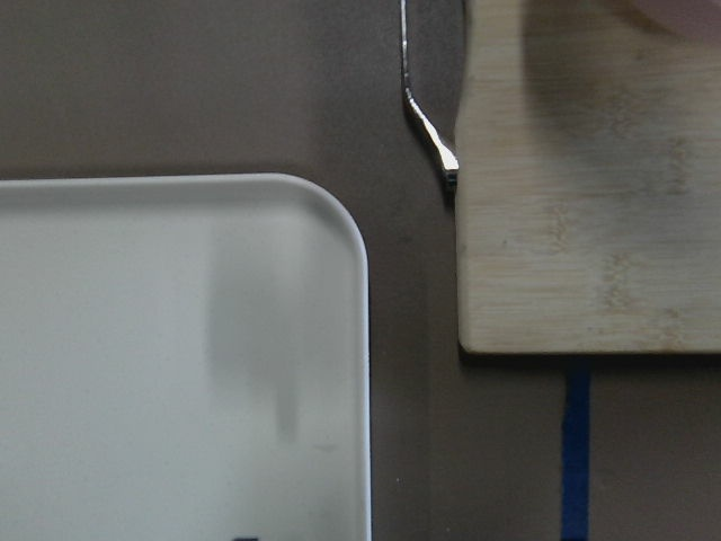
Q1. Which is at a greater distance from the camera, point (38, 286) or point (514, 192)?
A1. point (38, 286)

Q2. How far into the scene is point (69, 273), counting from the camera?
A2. 206 millimeters

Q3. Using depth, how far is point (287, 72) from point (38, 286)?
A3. 130 millimeters

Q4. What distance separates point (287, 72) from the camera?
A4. 197 millimeters

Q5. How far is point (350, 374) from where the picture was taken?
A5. 197 millimeters

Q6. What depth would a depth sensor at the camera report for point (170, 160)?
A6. 202 millimeters

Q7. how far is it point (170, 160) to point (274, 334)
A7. 79 millimeters

